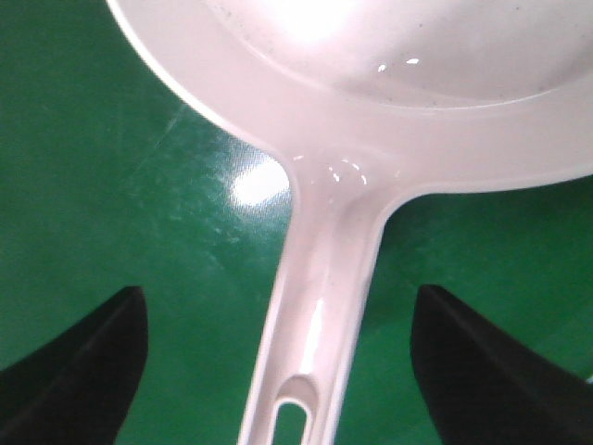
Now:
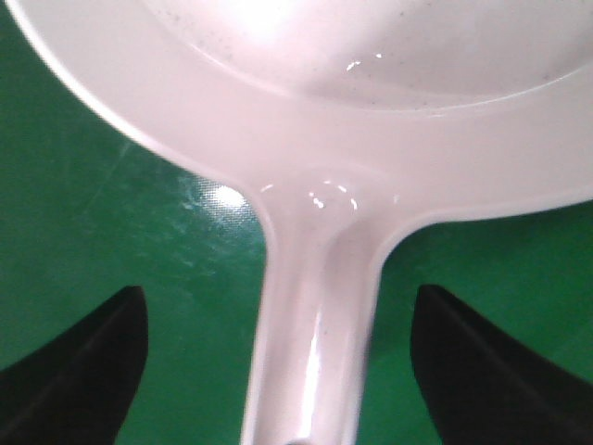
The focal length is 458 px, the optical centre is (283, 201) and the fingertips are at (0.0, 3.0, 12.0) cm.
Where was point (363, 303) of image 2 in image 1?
[365, 258]
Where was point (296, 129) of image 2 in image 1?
[323, 115]
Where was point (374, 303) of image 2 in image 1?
[374, 259]
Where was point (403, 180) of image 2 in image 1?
[406, 160]
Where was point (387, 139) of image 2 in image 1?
[399, 129]
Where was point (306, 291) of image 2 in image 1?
[319, 250]
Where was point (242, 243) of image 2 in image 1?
[265, 215]
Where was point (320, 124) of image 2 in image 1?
[344, 113]
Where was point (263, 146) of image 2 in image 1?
[296, 125]
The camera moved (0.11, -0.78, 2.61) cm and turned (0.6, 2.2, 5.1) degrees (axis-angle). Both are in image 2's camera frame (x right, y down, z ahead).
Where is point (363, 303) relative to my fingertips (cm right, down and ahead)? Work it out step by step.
Match in image 1: (365, 258)
Lens distortion: small
With the camera's turn undone = (365, 258) rotated by (-0.6, -2.2, -5.1) degrees = (352, 256)
Parallax in y = 256 - 303 = -47 px
Pixels from centre = 256 - 201 = 55 px
Depth = (focal length * move down - pixels from centre * move ahead) / parallax = (458 * (-0.78) - 55 * 2.61) / (-47) = (-357.24 - 143.55) / (-47) = -500.79 / (-47) = 10.7 cm
Right of the camera = (x - centre x) * depth / focal length = (363 - 283) * 10.7 / 458 = 1.9 cm
Down from the camera = (y - centre y) * depth / focal length = (303 - 201) * 10.7 / 458 = 2.4 cm
From the fingertips = (right, down, depth) - fingertips = (1.9, 2.4, 10.7) - (0.0, 3.0, 12.0) = (1.9, -0.6, -1.3) cm
Between the fingers? maybe
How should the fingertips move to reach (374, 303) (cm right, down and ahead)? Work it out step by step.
Match in image 1: (374, 259)
Lens distortion: small
With the camera's turn undone = (374, 259) rotated by (-0.6, -2.2, -5.1) degrees = (361, 256)
Parallax in y = 256 - 303 = -47 px
Pixels from centre = 256 - 201 = 55 px
Depth = (focal length * move down - pixels from centre * move ahead) / parallax = (458 * (-0.78) - 55 * 2.61) / (-47) = (-357.24 - 143.55) / (-47) = -500.79 / (-47) = 10.7 cm
Right of the camera = (x - centre x) * depth / focal length = (374 - 283) * 10.7 / 458 = 2.1 cm
Down from the camera = (y - centre y) * depth / focal length = (303 - 201) * 10.7 / 458 = 2.4 cm
From the fingertips = (right, down, depth) - fingertips = (2.1, 2.4, 10.7) - (0.0, 3.0, 12.0) = (2.1, -0.6, -1.3) cm
Between the fingers? maybe
